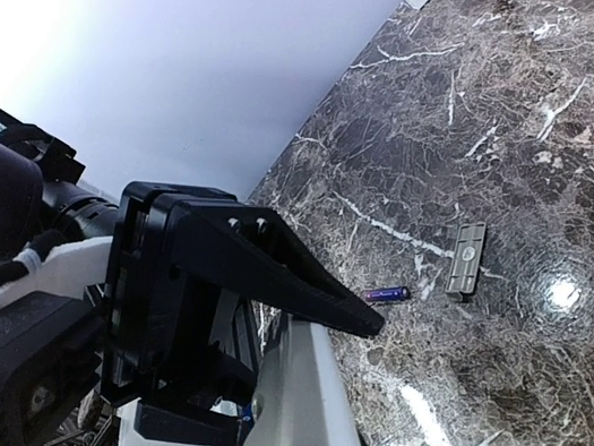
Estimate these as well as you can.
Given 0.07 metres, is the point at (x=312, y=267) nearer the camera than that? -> no
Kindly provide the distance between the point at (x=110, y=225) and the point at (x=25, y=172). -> 0.049 metres
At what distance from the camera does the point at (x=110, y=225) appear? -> 0.163 metres
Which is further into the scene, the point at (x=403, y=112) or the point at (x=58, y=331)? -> the point at (x=403, y=112)
